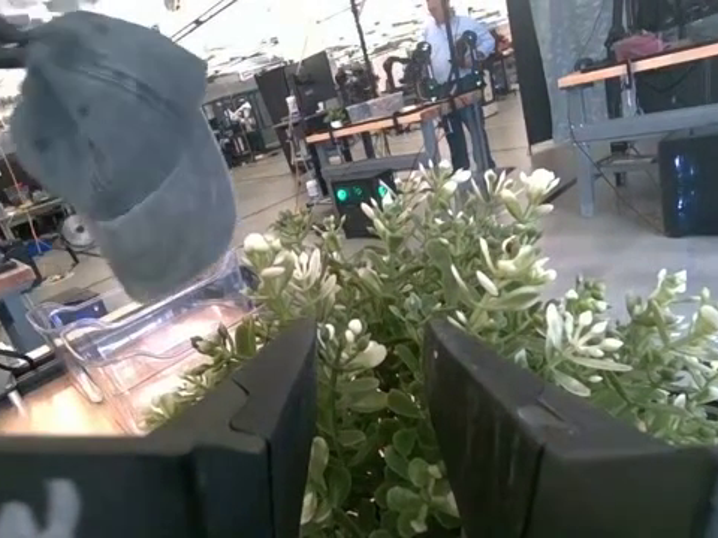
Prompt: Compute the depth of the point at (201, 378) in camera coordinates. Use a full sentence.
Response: As far as I can tell, the point at (201, 378) is 0.16 m from the camera.

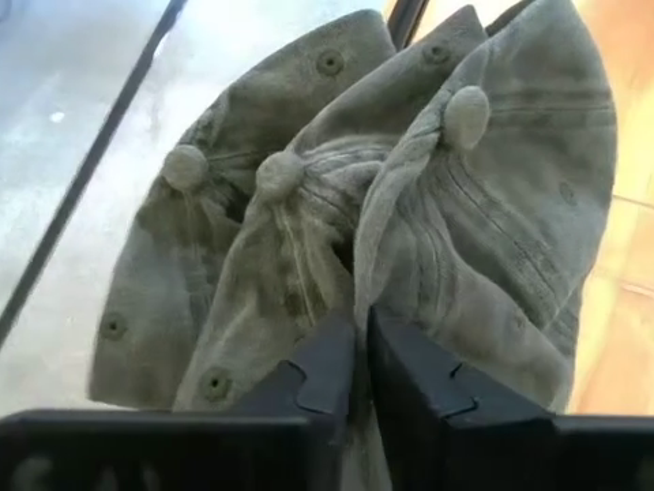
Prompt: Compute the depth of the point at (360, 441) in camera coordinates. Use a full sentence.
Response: As far as I can tell, the point at (360, 441) is 0.10 m from the camera.

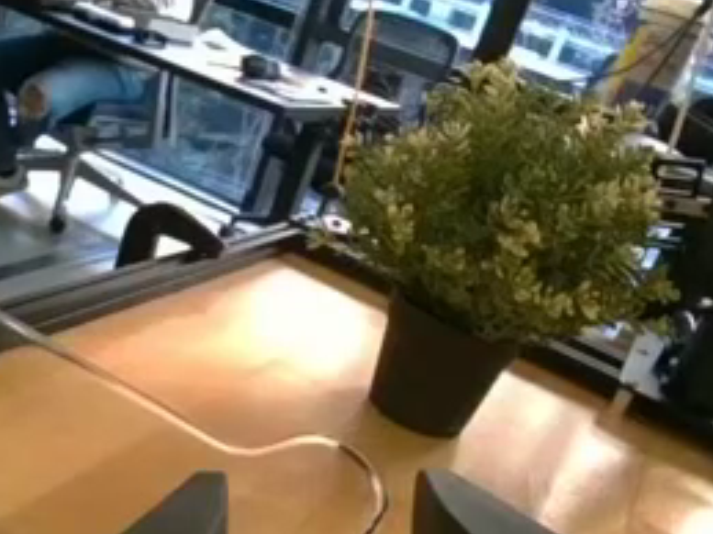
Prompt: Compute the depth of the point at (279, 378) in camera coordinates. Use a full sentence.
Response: As far as I can tell, the point at (279, 378) is 0.59 m from the camera.

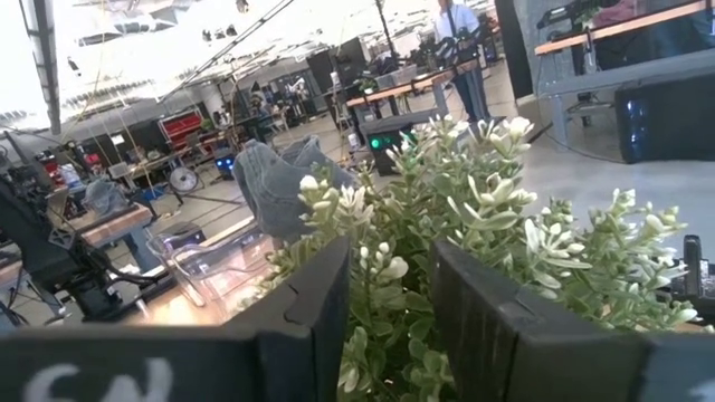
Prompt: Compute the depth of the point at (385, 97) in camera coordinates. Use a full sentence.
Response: As far as I can tell, the point at (385, 97) is 3.68 m from the camera.

